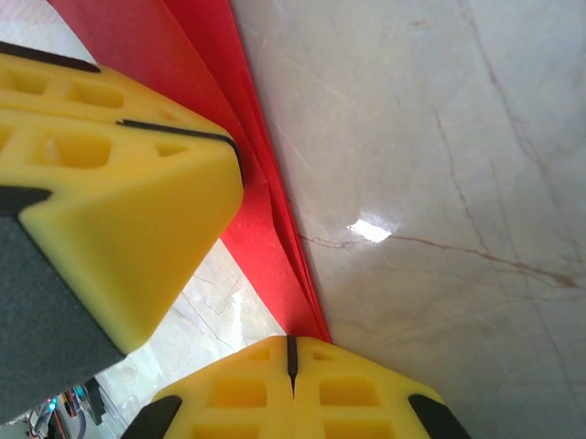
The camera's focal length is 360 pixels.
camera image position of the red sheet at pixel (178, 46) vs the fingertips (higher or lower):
higher
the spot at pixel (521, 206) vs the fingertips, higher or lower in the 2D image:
higher
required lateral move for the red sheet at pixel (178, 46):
left
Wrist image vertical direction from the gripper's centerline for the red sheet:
up
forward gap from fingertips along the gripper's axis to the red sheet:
23 mm
